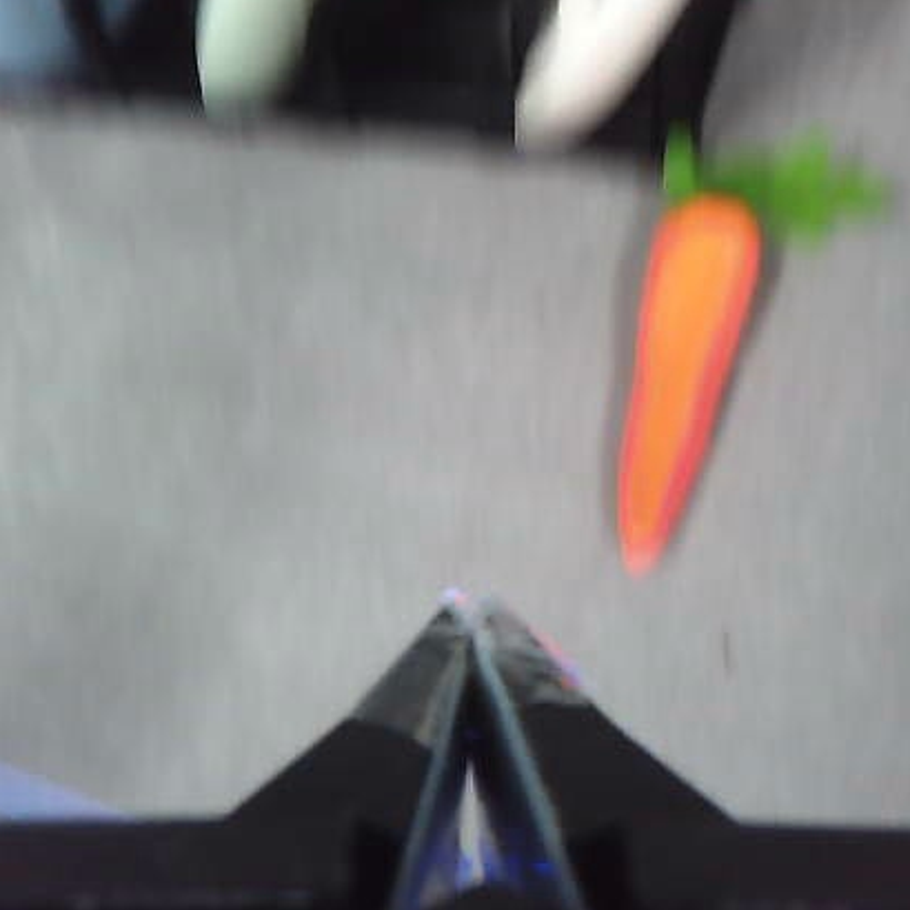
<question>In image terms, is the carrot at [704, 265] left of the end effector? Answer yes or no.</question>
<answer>No</answer>
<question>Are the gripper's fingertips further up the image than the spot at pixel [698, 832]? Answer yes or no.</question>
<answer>Yes.</answer>
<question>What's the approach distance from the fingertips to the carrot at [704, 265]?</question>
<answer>About 0.256 m along the axis.</answer>
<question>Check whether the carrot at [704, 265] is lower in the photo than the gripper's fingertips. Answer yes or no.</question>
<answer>No.</answer>
